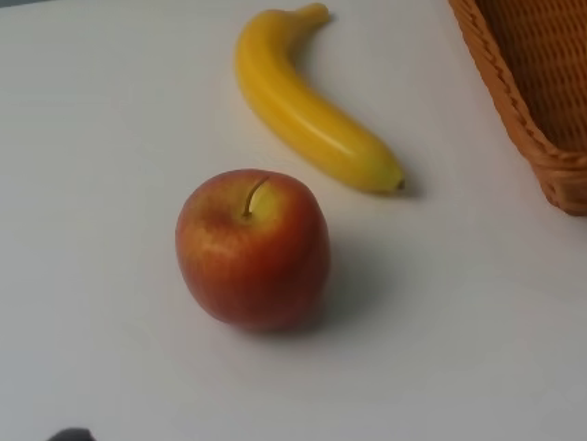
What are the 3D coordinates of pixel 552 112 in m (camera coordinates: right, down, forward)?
(0.164, -0.068, 0.521)

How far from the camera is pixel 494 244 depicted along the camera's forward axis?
48.7cm

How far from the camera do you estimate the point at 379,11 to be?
2.068ft

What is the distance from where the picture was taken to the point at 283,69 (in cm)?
55.3

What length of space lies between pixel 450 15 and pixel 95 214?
30.0 cm

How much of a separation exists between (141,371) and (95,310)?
50mm

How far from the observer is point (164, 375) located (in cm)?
44.5

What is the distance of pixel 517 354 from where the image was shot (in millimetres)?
440

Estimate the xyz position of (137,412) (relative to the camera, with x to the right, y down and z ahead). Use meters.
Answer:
(-0.080, 0.099, 0.432)

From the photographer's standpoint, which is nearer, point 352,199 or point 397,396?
point 397,396

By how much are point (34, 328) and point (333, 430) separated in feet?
0.578

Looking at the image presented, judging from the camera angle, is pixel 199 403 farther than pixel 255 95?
No

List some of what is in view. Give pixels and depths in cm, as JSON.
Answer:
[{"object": "banana", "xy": [309, 104], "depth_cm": 52.8}, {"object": "apple", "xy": [253, 248], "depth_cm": 40.7}]

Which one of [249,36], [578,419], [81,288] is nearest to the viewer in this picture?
[578,419]

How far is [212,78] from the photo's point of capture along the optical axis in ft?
1.945

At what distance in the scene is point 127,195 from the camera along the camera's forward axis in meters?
0.528

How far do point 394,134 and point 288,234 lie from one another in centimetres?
16.6

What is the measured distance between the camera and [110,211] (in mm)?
520
